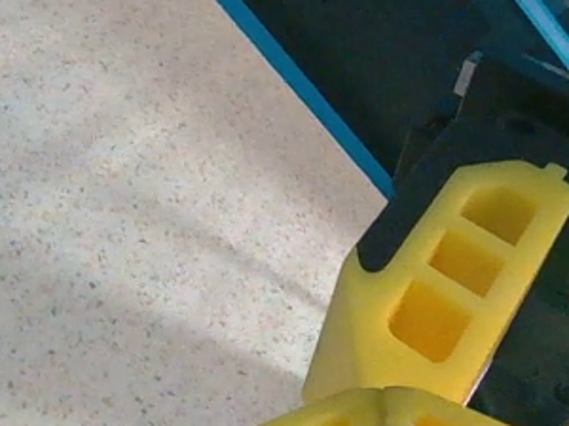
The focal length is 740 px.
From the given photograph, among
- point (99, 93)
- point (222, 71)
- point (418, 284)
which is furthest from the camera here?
point (222, 71)

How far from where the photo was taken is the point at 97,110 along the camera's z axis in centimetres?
46.6

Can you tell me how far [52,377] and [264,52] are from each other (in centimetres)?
43.3

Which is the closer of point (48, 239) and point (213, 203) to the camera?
point (48, 239)

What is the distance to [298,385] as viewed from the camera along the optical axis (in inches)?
18.27

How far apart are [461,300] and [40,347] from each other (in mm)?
277

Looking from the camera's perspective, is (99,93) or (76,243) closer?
(76,243)

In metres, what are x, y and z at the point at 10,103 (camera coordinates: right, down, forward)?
(-0.148, -0.061, 0.418)

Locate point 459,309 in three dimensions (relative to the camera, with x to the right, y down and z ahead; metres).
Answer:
(0.027, 0.015, 0.111)

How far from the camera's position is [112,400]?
1.190 ft

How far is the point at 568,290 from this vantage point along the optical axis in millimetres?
149

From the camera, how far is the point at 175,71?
55.5 cm

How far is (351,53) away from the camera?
2.356 ft

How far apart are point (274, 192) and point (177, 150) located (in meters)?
0.091

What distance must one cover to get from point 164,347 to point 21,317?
7.9cm

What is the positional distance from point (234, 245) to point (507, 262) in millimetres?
384

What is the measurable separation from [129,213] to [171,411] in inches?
4.64

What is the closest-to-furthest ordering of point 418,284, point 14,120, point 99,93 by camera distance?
1. point 418,284
2. point 14,120
3. point 99,93

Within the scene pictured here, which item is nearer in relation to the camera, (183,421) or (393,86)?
(183,421)

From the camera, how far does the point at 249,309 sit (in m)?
0.469

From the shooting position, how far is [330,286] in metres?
0.550

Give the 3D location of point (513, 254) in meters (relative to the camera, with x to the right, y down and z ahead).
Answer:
(0.037, 0.007, 0.116)

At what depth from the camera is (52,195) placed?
403mm
